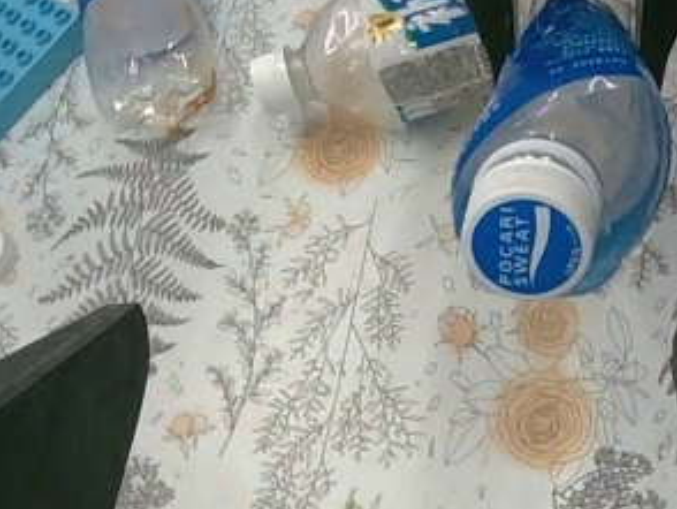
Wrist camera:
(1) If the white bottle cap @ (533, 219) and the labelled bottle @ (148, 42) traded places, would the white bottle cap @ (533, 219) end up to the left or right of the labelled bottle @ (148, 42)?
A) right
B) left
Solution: B) left
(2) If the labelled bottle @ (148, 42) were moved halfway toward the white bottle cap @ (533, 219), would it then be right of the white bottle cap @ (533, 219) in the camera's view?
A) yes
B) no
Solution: B) no
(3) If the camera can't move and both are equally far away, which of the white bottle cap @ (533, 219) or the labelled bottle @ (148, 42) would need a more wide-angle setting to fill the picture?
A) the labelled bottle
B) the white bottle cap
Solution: A) the labelled bottle
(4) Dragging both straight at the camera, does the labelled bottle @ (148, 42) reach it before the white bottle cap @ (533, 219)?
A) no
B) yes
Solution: A) no
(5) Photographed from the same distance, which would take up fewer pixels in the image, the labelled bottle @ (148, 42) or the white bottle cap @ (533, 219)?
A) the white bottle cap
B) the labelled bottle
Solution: A) the white bottle cap
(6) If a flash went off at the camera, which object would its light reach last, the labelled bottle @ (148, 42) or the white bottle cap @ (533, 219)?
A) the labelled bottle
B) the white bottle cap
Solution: A) the labelled bottle
